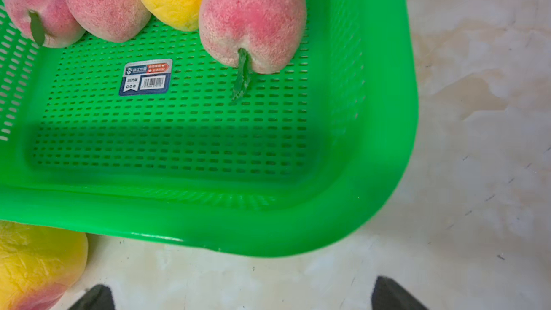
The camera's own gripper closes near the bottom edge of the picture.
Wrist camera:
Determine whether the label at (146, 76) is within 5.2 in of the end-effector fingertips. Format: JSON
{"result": false}

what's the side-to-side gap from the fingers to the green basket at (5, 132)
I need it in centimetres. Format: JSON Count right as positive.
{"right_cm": -24.5}

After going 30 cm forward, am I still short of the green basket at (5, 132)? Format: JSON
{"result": false}

